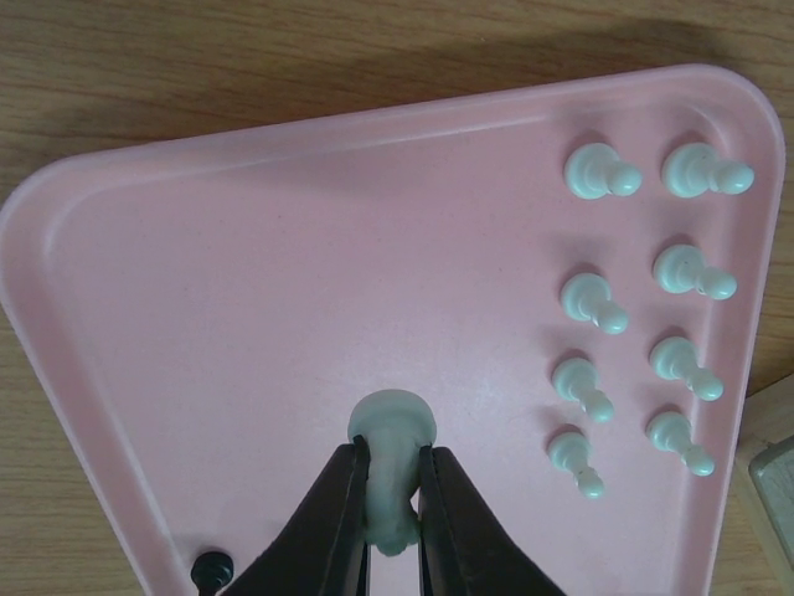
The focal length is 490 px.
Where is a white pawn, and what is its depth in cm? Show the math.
Position in the image: (692, 170)
Edges: (662, 172), (749, 166)
Span in pixels = √((749 − 662)² + (172 − 166)²) = 87 px
Actual span ≈ 2.3 cm
Depth = focal length × actual span / span in pixels = 490 × 2.3 / 87 = 13.0 cm
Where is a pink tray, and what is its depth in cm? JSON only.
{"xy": [211, 292], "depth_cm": 14.6}
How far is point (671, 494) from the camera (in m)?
0.20
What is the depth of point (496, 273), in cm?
15.3
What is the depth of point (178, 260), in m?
0.14
